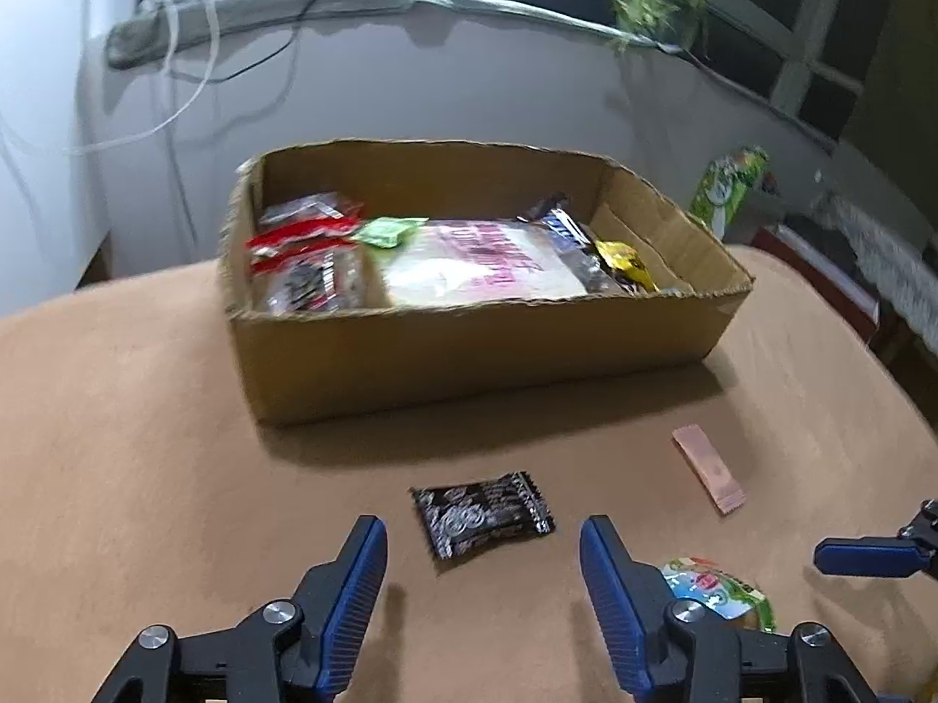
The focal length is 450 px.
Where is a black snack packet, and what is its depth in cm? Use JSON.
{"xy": [482, 520], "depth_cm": 15.5}
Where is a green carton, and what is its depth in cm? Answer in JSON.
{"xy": [729, 182], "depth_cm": 72.4}
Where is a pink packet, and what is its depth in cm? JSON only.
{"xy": [707, 469], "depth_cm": 19.7}
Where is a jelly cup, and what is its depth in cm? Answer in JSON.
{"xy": [718, 592], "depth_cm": 13.4}
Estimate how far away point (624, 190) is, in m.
0.29
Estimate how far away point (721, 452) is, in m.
0.21
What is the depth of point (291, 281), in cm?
17.6
